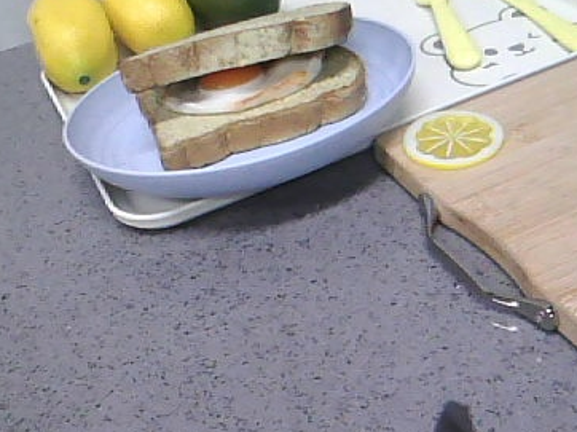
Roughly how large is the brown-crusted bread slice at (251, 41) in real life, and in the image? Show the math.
Actual size ≈ 14.0 cm
Edge pixels: (120, 72), (351, 18)
Size in pixels = √((351 − 120)² + (72 − 18)²) = 237 px
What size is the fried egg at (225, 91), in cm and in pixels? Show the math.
Actual size ≈ 9.8 cm
Edge pixels: (165, 105), (320, 71)
Size in pixels = √((320 − 165)² + (105 − 71)²) = 159 px
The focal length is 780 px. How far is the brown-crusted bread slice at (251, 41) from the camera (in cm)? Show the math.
Depth = focal length × actual size / size in pixels = 780 × 14.0 / 237 = 46.1 cm
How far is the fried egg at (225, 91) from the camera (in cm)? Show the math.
Depth = focal length × actual size / size in pixels = 780 × 9.8 / 159 = 48.1 cm
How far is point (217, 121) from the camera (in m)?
0.47
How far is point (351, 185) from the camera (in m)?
0.47
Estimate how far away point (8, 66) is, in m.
0.67
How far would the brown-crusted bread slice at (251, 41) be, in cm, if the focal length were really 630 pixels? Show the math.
Depth = focal length × actual size / size in pixels = 630 × 14.0 / 237 = 37.2 cm
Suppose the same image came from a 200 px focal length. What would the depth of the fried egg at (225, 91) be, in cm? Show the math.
Depth = focal length × actual size / size in pixels = 200 × 9.8 / 159 = 12.3 cm
